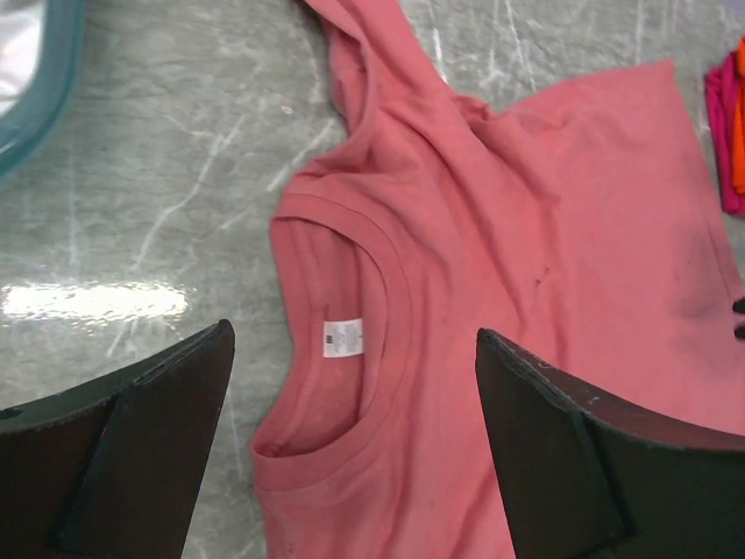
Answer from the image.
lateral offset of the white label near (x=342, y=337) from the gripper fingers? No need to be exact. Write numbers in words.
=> Left: sixteen millimetres.
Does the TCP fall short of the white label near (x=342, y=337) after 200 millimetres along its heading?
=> No.
